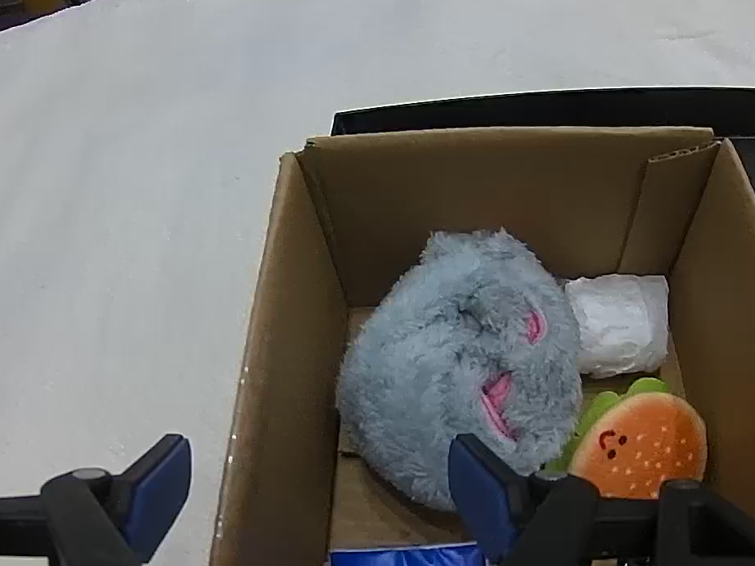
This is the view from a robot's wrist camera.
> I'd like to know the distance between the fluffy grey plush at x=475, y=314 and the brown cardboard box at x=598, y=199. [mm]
65 millimetres
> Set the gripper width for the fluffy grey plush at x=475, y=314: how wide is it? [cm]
7.1 centimetres
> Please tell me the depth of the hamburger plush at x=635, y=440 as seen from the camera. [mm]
176 millimetres
